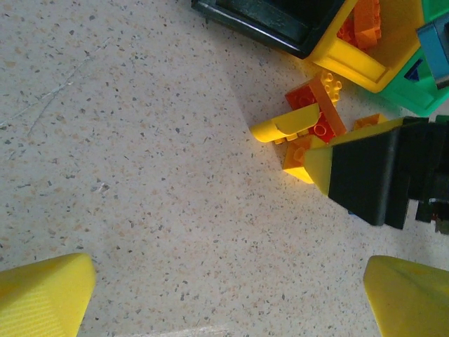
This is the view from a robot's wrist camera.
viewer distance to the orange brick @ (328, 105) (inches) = 10.4
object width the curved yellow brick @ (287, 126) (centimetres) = 2.0
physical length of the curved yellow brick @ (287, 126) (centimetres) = 6.4
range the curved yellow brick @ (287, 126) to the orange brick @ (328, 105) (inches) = 2.5
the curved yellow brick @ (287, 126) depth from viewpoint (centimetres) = 23.1
